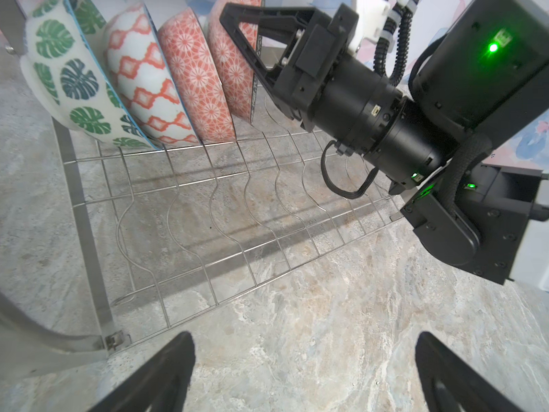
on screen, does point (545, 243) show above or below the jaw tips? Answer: above
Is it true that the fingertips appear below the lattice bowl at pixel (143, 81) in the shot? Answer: yes
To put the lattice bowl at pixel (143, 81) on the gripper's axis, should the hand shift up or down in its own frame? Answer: up
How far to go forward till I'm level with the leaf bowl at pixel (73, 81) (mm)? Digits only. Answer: 118
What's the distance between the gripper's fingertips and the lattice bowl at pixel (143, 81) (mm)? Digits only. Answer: 208
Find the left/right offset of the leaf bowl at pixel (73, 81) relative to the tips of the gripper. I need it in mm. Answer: left by 157
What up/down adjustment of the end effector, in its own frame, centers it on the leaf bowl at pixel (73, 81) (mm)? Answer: up by 91
